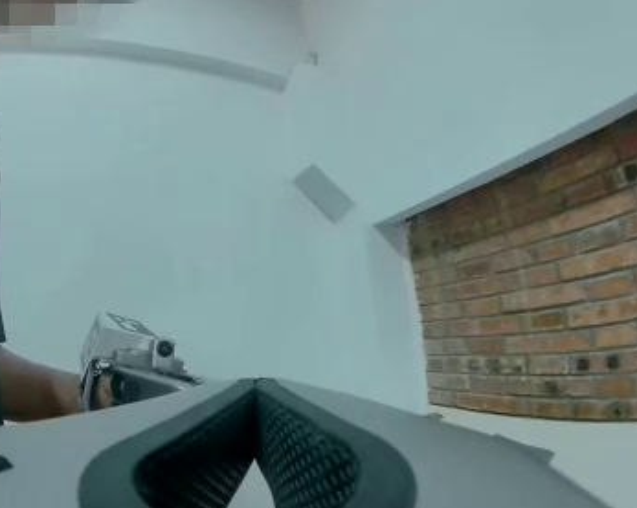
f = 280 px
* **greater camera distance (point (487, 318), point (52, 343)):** point (487, 318)
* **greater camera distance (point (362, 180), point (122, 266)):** point (362, 180)
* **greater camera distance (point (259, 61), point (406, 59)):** point (259, 61)
